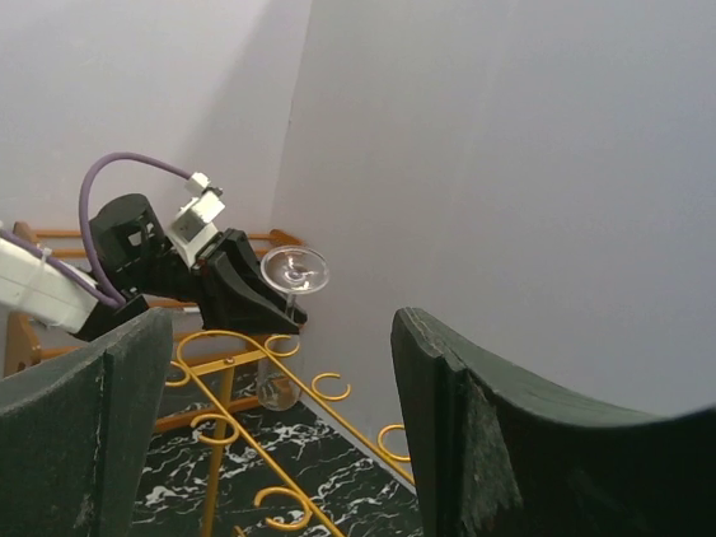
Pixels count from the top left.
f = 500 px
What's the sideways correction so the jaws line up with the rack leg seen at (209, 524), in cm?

9.3 centimetres to the left

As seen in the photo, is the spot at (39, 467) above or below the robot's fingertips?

below

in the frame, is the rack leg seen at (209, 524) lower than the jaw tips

yes

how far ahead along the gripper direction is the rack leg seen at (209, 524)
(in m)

about 0.033 metres

